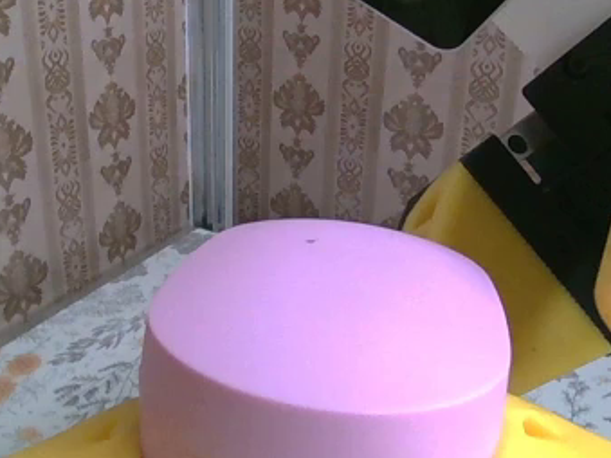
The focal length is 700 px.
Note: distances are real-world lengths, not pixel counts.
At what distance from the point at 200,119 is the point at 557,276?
0.728 meters

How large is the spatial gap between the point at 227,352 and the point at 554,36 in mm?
128

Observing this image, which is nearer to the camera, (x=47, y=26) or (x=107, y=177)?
(x=47, y=26)

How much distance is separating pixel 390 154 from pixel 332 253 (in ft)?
2.313

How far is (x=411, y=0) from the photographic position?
0.544 feet

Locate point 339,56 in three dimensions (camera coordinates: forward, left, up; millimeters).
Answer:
(760, -37, 189)

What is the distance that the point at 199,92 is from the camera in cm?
84.0

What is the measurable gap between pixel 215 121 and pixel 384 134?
0.217 meters

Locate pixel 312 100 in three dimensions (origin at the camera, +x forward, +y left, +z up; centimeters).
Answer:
(79.8, -0.8, 14.8)

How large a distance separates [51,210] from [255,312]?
0.675 m

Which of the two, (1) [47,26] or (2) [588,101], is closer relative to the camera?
(2) [588,101]

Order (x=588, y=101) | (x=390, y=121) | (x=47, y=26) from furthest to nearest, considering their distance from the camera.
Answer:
(x=390, y=121), (x=47, y=26), (x=588, y=101)

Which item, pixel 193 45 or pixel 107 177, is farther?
pixel 193 45

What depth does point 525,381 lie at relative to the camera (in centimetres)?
15.4

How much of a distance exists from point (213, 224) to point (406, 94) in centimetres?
31.4

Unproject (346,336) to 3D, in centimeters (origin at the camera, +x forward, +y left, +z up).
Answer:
(6.7, -0.4, -1.0)

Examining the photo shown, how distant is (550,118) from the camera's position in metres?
0.164

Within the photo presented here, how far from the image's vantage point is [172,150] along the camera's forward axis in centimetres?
84.3

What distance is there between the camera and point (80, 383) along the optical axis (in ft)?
1.944

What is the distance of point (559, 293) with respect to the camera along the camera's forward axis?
0.165m

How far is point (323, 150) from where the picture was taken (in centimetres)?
81.7

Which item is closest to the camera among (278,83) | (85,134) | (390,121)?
(85,134)

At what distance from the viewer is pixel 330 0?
742mm
